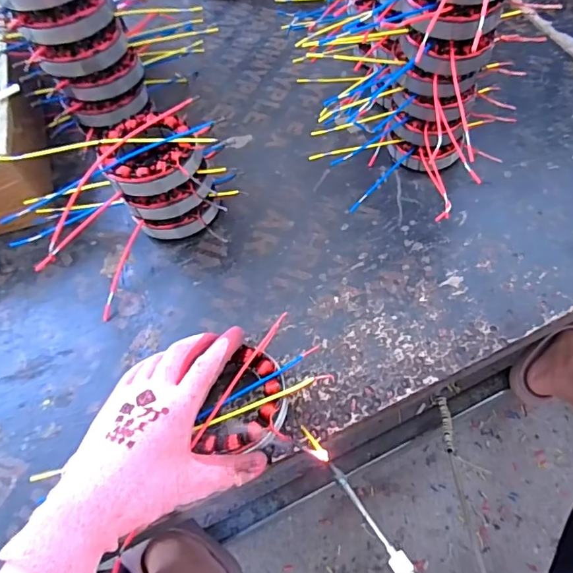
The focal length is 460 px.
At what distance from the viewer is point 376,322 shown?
42.3 centimetres

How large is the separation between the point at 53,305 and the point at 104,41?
0.27 meters

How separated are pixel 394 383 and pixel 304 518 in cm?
57.6

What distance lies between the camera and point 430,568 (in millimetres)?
793

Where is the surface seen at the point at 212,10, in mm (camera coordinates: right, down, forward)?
(-112, -440, 718)

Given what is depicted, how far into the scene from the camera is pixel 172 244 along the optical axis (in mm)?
495

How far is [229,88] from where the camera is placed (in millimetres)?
615

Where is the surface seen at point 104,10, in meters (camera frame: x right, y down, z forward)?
(-0.174, -0.274, 0.465)

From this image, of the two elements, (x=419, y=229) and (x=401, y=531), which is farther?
(x=401, y=531)

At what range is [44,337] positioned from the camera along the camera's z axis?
467 millimetres

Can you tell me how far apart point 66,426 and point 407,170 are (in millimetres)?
407

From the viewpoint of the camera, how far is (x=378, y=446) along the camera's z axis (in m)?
0.75

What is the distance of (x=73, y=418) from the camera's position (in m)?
0.43

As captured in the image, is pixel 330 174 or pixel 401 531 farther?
pixel 401 531

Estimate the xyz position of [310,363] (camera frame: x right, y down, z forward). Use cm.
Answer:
(2.6, 6.6, 41.5)

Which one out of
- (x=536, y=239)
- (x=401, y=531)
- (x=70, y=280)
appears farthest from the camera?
(x=401, y=531)

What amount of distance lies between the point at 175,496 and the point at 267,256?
0.751 ft

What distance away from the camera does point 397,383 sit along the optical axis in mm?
394

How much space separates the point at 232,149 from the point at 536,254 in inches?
14.38

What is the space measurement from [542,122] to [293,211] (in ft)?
1.08

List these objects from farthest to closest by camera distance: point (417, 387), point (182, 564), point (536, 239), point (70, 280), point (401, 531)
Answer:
point (401, 531)
point (182, 564)
point (70, 280)
point (536, 239)
point (417, 387)

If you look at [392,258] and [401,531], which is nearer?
[392,258]

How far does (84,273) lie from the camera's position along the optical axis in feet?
1.64
